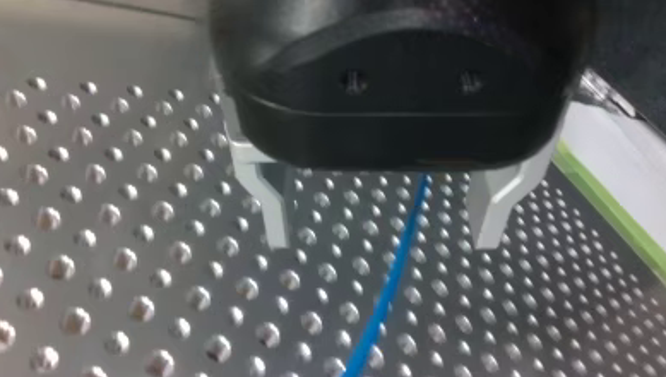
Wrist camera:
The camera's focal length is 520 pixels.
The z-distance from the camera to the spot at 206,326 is 0.18 m.
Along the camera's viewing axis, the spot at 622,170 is 0.51 m out.
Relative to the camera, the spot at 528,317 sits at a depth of 0.27 m.
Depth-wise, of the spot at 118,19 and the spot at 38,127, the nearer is the spot at 38,127.
